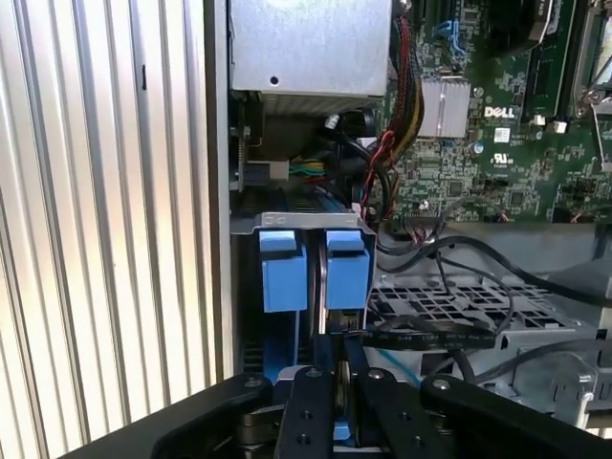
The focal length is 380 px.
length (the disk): 3.9 cm
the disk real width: 2.2 cm
